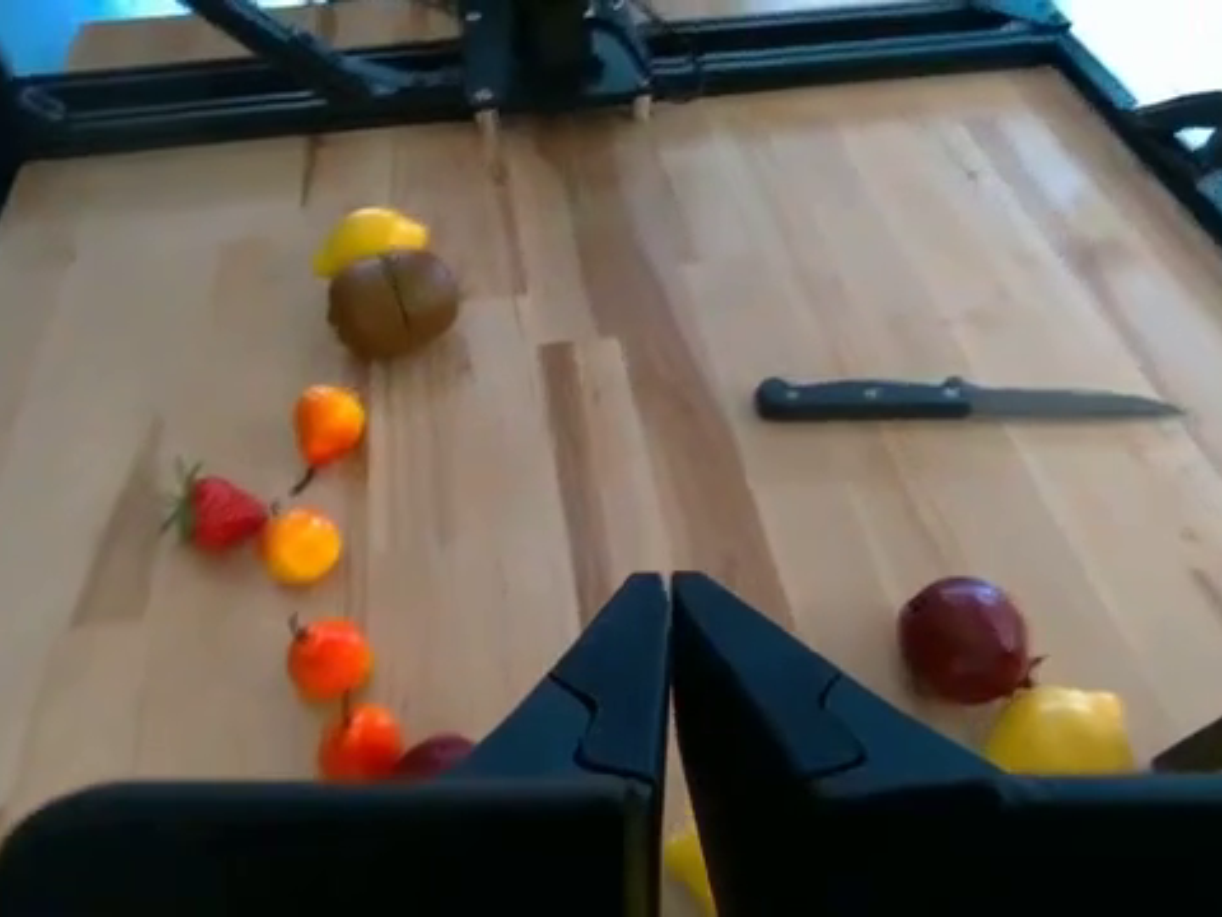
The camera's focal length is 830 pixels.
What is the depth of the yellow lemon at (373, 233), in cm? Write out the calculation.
Actual span ≈ 5.2 cm
Edges: (319, 251), (414, 221)
Span in pixels = sqrt((414 - 319)^2 + (251 - 221)^2) = 100 px
Distance from the camera = focal length * actual span / span in pixels = 830 * 5.2 / 100 = 43.2 cm
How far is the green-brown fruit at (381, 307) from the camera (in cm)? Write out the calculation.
Actual span ≈ 6.5 cm
Edges: (336, 330), (450, 273)
Span in pixels = sqrt((450 - 336)^2 + (330 - 273)^2) = 127 px
Distance from the camera = focal length * actual span / span in pixels = 830 * 6.5 / 127 = 42.5 cm
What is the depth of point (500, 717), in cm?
32.5
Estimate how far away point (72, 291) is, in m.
0.465
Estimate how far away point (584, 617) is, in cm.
34.9
